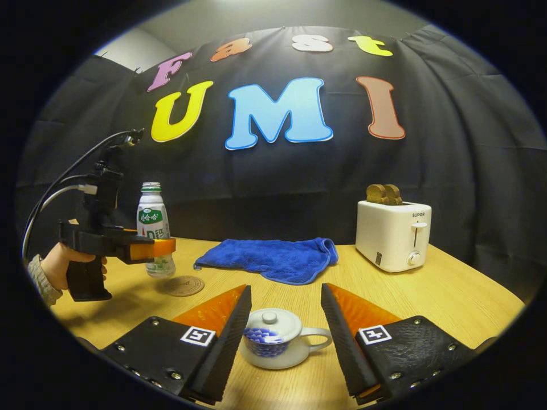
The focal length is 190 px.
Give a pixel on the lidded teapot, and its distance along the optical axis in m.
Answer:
(274, 339), 0.112 m

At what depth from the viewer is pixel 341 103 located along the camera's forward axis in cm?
51.9

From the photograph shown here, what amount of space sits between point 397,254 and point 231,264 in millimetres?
387

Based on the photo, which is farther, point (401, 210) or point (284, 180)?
point (284, 180)

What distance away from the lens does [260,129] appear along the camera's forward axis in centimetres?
57.7

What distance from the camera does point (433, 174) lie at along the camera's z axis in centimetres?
46.2

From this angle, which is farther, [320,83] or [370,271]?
[320,83]

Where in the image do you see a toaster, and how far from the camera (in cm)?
(393, 234), 31.0 cm

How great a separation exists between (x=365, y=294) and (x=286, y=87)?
2.453 ft

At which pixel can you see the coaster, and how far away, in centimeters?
(182, 285), 31.5 centimeters

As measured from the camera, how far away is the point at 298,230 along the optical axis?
601 millimetres

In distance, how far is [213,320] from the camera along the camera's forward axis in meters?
0.084

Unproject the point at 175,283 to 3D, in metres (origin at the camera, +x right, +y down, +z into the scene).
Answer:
(-0.217, 0.192, 0.323)

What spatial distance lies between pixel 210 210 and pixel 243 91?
0.542m

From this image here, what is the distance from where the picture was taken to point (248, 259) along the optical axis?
0.428m

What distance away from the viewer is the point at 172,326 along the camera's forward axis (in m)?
0.062

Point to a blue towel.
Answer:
(272,259)

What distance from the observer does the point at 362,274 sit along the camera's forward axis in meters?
0.347

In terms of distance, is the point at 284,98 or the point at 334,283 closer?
the point at 334,283

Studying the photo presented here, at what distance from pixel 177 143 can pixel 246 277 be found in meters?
0.635

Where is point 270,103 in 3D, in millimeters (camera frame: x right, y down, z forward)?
(-14, -412, 560)
